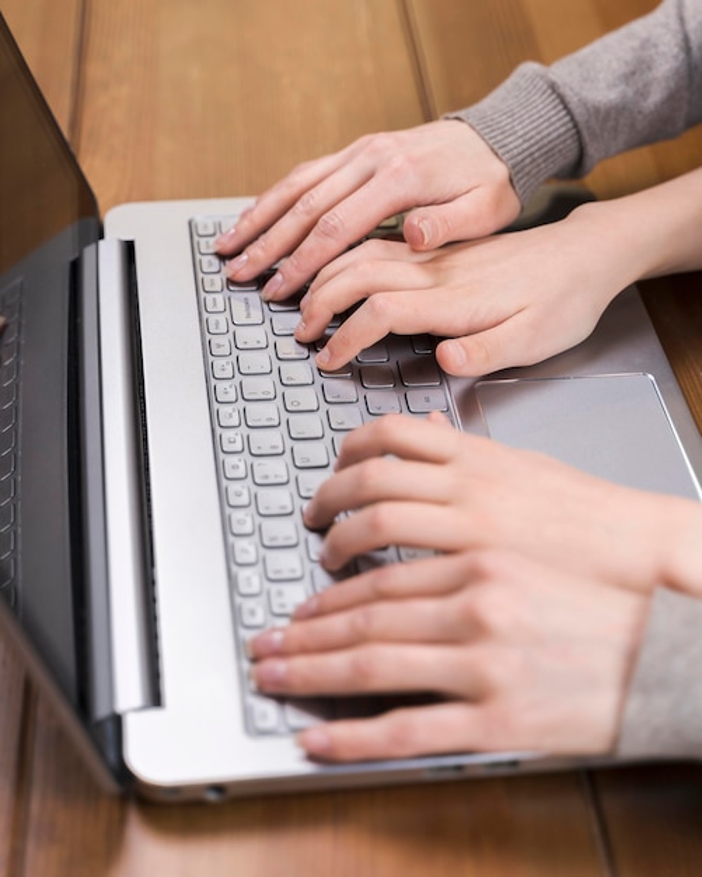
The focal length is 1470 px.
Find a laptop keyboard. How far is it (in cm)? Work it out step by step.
Pixel: (287, 444)
Edges: (233, 217), (287, 730)
Span in the image = √((287 − 233)² + (730 − 217)²) = 516 px
Real span ≈ 32.4 cm
Distance = focal length × real span / span in the image = 1470 × 32.4 / 516 = 92.3 cm
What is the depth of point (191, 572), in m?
0.843
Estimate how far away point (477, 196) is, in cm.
100.5
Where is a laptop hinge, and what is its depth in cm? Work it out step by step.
Pixel: (114, 492)
Edges: (105, 244), (122, 710)
Span in the image = √((122 − 105)² + (710 − 244)²) = 466 px
Real span ≈ 27.7 cm
Distance = focal length × real span / span in the image = 1470 × 27.7 / 466 = 87.4 cm
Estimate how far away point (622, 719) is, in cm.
75.9
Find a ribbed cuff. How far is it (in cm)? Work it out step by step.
Pixel: (527, 129)
Edges: (503, 83), (552, 175)
Span in the image = √((552 − 503)² + (175 − 83)²) = 104 px
Real span ≈ 7.5 cm
Distance = focal length × real span / span in the image = 1470 × 7.5 / 104 = 106.0 cm
